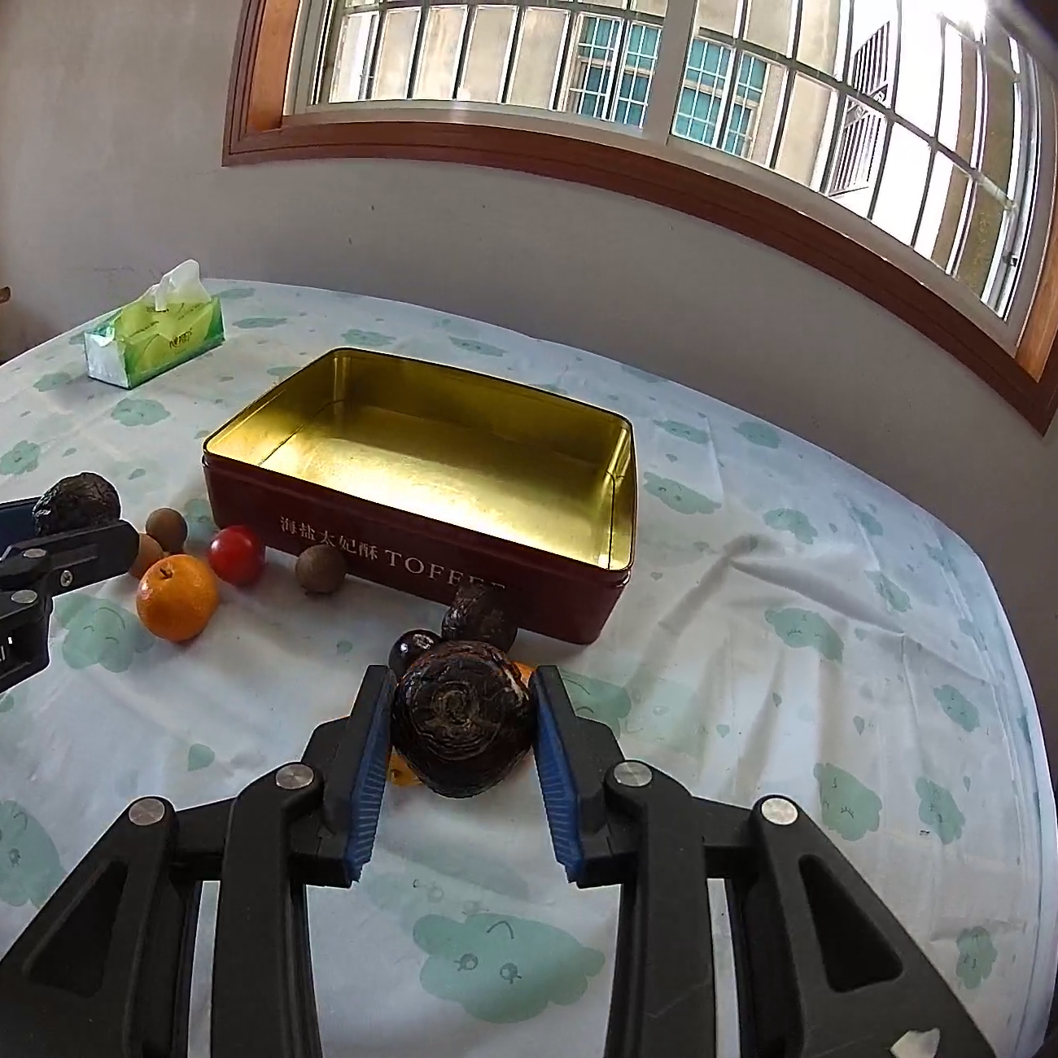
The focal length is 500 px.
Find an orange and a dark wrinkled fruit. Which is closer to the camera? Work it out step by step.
Orange: pixel (177, 601), depth ~ 20.0 cm
Dark wrinkled fruit: pixel (461, 706), depth ~ 10.7 cm
Compare the depths: 10.7 < 20.0
Answer: dark wrinkled fruit
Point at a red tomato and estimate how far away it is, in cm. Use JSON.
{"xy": [235, 553], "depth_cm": 23.2}
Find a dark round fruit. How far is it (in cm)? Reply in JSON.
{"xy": [474, 615], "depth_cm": 22.0}
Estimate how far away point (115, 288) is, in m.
0.986
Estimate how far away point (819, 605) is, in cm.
29.8
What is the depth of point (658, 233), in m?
0.538
